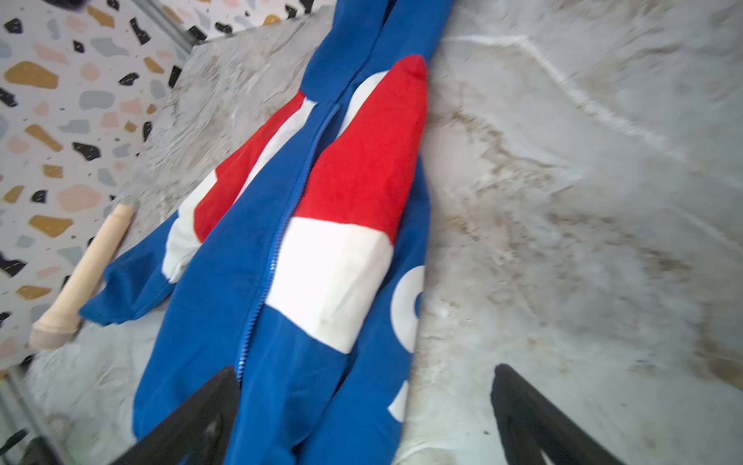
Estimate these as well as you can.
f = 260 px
Robot, how far are your fingertips from the zipper in centimeters? Just the number. Answer: 19.0
